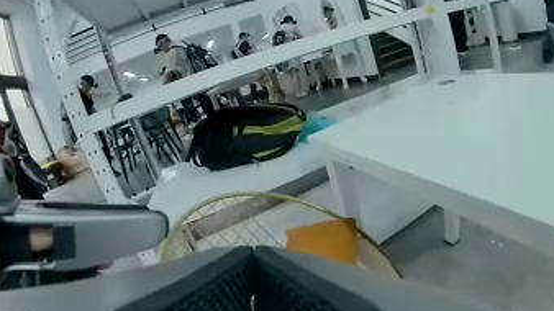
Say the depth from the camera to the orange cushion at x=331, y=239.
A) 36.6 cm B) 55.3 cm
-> B)
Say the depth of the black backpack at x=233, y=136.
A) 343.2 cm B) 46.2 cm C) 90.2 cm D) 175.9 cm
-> C)
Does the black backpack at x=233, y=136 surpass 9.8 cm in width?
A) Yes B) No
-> A)
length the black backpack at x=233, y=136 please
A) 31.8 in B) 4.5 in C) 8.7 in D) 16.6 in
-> D)
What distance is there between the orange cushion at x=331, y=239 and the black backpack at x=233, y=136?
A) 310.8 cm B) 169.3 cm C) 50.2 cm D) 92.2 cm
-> C)
